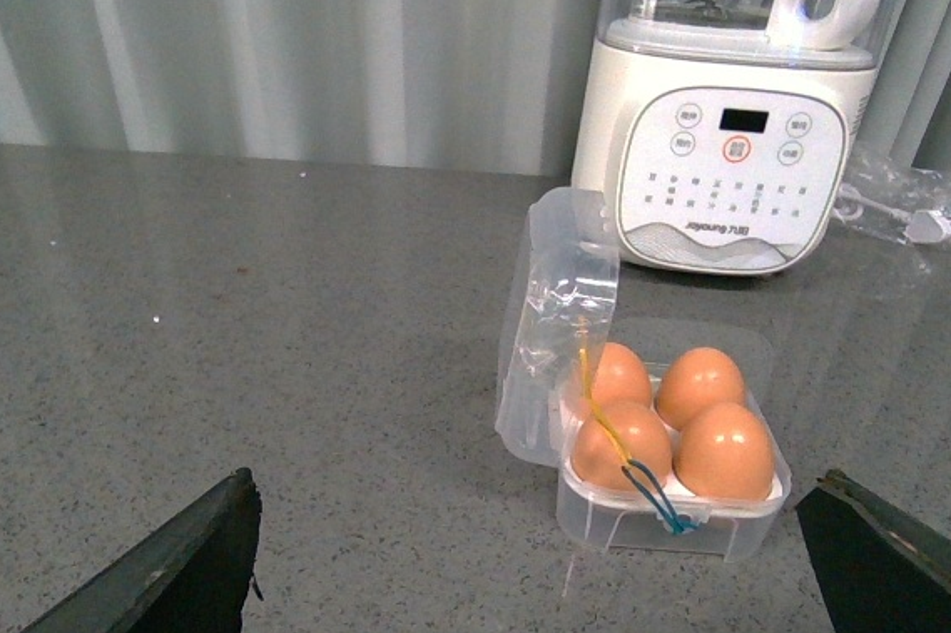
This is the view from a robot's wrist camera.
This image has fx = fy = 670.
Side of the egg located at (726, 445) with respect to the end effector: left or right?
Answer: right
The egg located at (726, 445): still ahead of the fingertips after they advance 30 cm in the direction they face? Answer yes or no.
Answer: no
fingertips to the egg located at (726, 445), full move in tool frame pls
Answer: right 9.7 cm, then down 10.1 cm, then forward 14.3 cm
